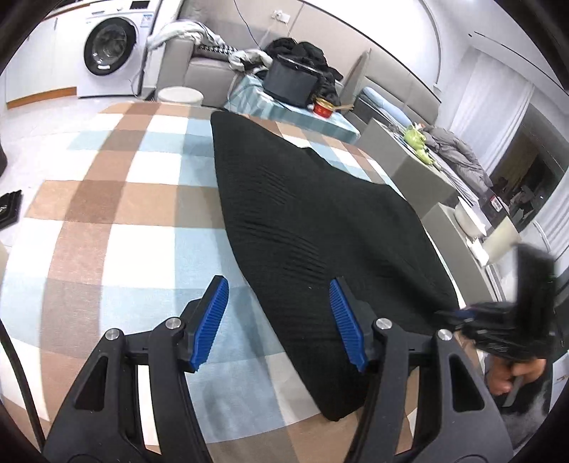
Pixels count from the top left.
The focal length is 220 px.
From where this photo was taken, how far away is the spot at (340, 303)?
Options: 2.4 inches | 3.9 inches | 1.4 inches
3.9 inches
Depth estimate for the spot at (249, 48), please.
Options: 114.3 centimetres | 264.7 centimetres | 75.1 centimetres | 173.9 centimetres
173.9 centimetres
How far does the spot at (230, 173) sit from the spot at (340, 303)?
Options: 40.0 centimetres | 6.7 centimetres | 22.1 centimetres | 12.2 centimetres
22.1 centimetres
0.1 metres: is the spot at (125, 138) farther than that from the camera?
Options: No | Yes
Yes
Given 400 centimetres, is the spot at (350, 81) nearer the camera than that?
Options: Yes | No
Yes
